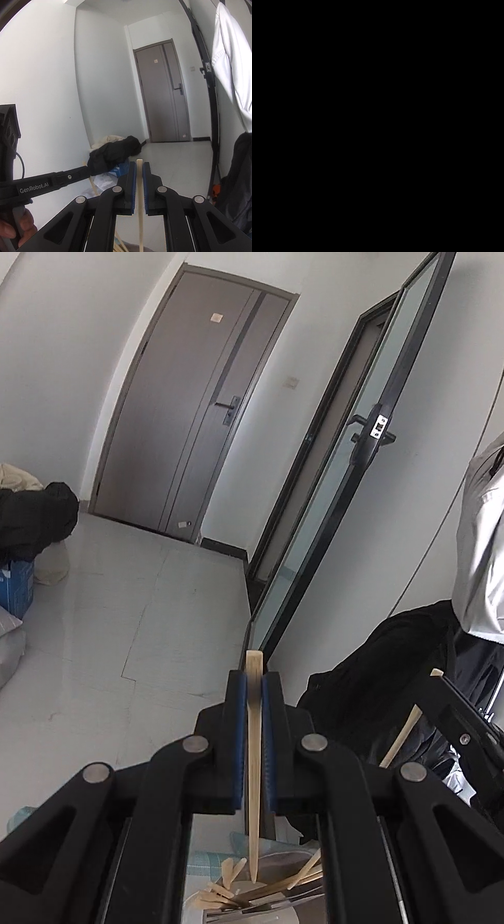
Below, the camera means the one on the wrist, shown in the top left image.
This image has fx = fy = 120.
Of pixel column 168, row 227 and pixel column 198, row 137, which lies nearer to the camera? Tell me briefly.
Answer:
It looks like pixel column 168, row 227 is nearer.
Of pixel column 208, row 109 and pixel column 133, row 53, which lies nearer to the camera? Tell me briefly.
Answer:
It looks like pixel column 208, row 109 is nearer.
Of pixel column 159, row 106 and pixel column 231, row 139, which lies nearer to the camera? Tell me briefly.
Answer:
It looks like pixel column 231, row 139 is nearer.
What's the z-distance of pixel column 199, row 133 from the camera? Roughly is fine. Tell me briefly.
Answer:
It's 193cm away.
